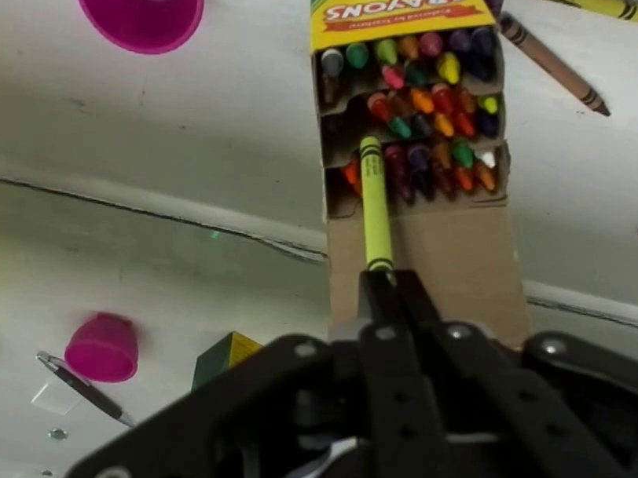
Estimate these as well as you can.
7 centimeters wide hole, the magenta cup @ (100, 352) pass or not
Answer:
Yes.
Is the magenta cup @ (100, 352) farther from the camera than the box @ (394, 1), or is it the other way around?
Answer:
magenta cup
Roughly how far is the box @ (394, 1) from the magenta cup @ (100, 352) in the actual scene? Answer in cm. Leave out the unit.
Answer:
34.9
